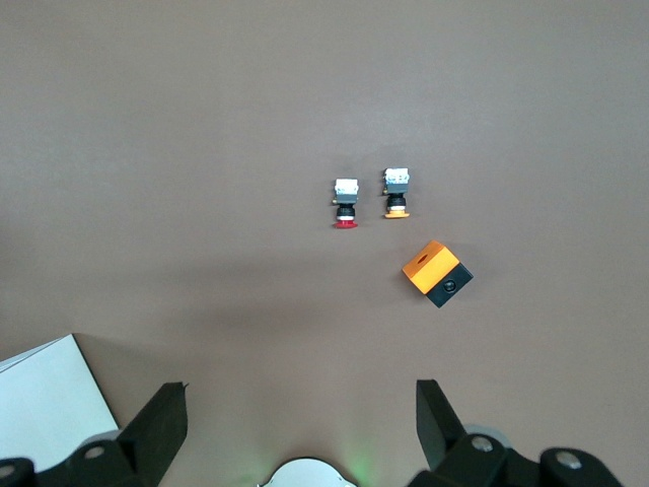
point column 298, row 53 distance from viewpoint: 61 centimeters
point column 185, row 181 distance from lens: 64 centimeters
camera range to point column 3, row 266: 67 centimeters
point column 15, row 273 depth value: 67 centimeters
